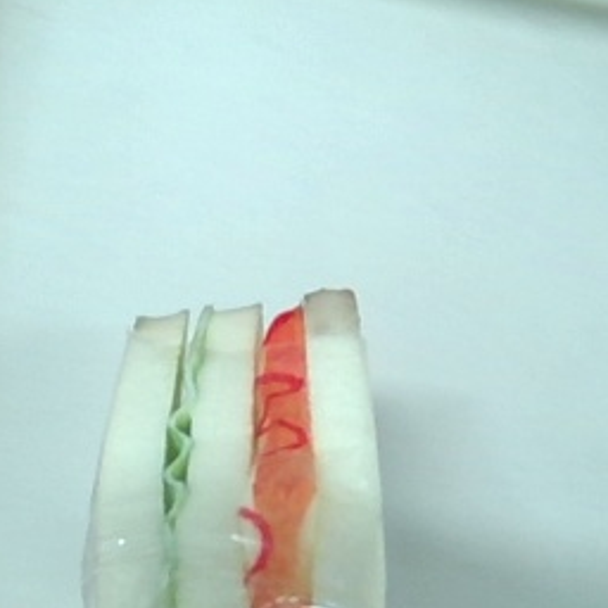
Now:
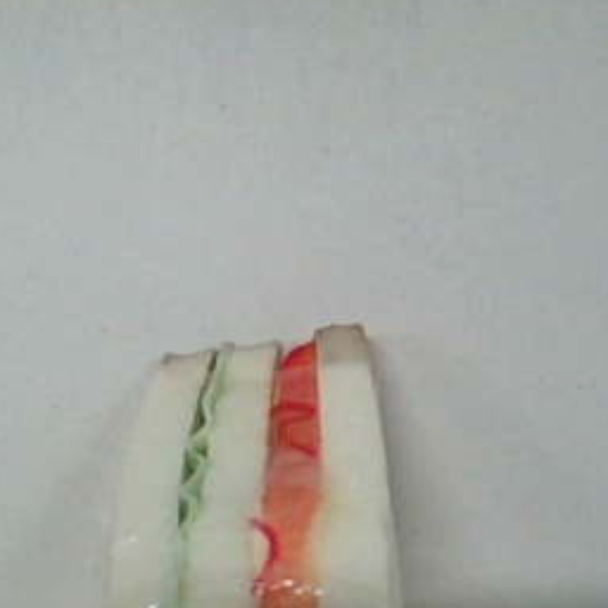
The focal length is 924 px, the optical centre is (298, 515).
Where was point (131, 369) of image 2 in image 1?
[491, 349]
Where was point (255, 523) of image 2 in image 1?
moved
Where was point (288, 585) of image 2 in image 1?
moved
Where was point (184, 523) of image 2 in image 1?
moved
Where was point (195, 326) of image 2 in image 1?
[546, 331]
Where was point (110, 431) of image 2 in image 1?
[463, 389]
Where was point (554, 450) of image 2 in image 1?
out of view
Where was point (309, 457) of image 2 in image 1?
moved
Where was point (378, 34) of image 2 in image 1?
out of view
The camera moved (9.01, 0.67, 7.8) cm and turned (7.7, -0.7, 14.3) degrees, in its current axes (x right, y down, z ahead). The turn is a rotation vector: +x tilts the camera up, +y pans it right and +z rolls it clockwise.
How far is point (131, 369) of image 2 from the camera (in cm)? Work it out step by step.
Match in image 1: (491, 349)
Lens distortion: small
With the camera's turn undone = (491, 349) rotated by (-7.7, 0.7, -14.3) degrees = (468, 430)
Shift in x = 468 - 131 = 337 px
Pixels from centre = 468 - 298 = 170 px
Depth = (focal length * move right - pixels from centre * move ahead) / shift = (924 * 9.01 - 170 * 7.8) / 337 = (8325.24 - 1326) / 337 = 6999.24 / 337 = 20.8 cm
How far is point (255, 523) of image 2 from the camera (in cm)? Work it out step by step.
Match in image 1: it moved, so can't triangulate
Depth by eye: about 15.1 cm
